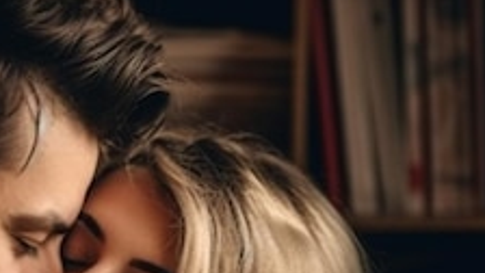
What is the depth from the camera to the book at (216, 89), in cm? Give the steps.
Edge pixels: (164, 68), (291, 68)
Real size across the view ≈ 25.3 cm
Size in the image = 291 - 164 = 127 px
Focal length ≈ 1340 px
Distance from the camera = focal length × real size / size in the image = 1340 × 25.3 / 127 = 266.9 cm
